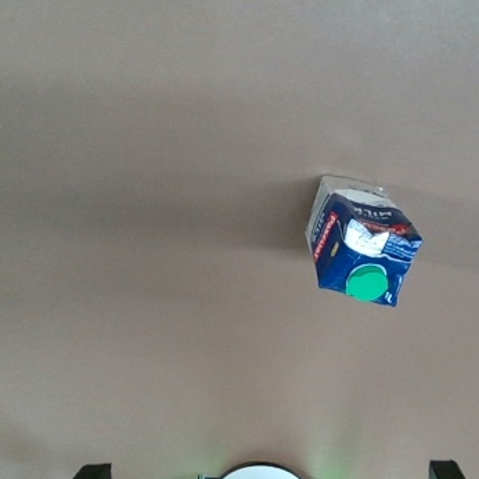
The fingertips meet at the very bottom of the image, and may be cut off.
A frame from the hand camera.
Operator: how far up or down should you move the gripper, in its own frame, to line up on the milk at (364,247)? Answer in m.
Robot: The up/down move of the end effector in its own frame that lines it up with the milk at (364,247) is 0.051 metres up.
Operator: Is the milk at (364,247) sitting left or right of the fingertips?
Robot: To reach the milk at (364,247), the hand has to go right.
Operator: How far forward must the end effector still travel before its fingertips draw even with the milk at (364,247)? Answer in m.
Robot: Measured along the approach axis, the fingertips are short of the milk at (364,247) by 0.264 metres.
